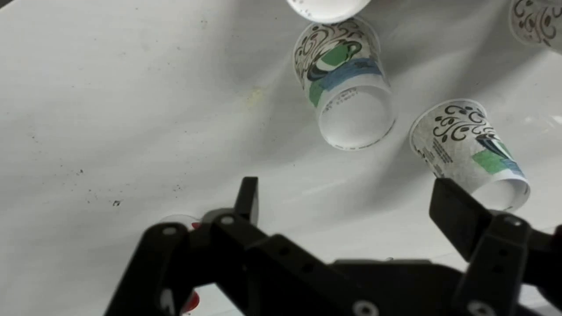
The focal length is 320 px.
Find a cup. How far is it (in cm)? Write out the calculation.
Pixel: (336, 52)
Edges: (305, 94), (384, 74)
Size in pixels = √((384 − 305)² + (94 − 74)²) = 81 px
Actual size ≈ 6.4 cm
Depth = focal length × actual size / size in pixels = 320 × 6.4 / 81 = 25.3 cm
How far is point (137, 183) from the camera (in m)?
0.423
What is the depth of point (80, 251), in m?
0.512
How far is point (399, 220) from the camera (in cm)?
49.1
